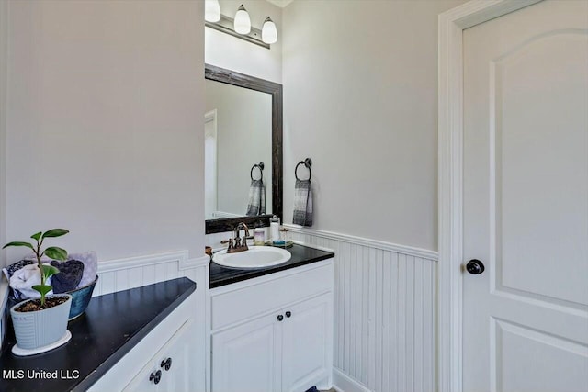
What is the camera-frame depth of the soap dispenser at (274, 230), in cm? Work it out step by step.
Opposite edges: (274, 215), (273, 241)
Actual size parallel to the image plane: about 19.5 cm
Size in the image = sqrt((274 - 273)^2 + (241 - 215)^2) = 26 px
Focal length: about 300 px
Depth = focal length * actual size / size in the image = 300 * 19.5 / 26 = 225.0 cm
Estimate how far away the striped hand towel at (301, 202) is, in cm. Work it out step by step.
Opposite edges: (305, 179), (302, 226)
Actual size parallel to the image plane: about 32.5 cm
Size in the image = sqrt((305 - 302)^2 + (226 - 179)^2) = 47 px
Depth = focal length * actual size / size in the image = 300 * 32.5 / 47 = 207.4 cm
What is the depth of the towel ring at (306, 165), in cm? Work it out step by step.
Opposite edges: (308, 157), (308, 181)
Actual size parallel to the image plane: about 16.9 cm
Size in the image = 181 - 157 = 24 px
Depth = focal length * actual size / size in the image = 300 * 16.9 / 24 = 211.2 cm
